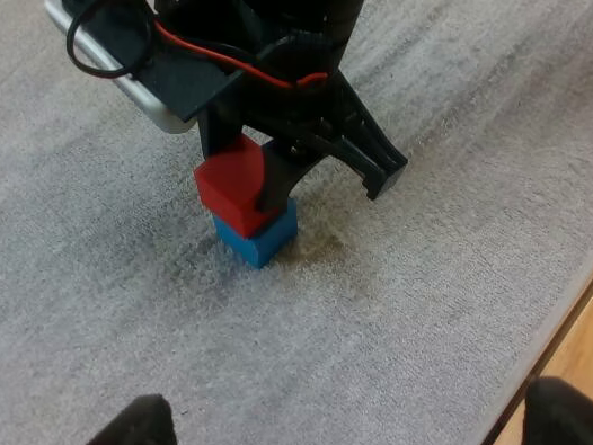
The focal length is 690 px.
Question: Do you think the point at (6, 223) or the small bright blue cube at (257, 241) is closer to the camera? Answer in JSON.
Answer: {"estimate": "small bright blue cube at (257, 241)"}

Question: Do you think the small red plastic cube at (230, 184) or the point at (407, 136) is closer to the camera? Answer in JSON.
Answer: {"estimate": "small red plastic cube at (230, 184)"}

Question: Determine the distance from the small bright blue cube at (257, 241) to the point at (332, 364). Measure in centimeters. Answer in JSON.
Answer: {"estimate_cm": 8.6}

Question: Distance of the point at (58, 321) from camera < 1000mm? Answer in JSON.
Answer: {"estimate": true}

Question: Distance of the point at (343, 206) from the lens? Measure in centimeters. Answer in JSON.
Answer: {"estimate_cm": 46.7}

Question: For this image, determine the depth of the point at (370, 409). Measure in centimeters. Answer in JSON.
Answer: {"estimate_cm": 39.1}

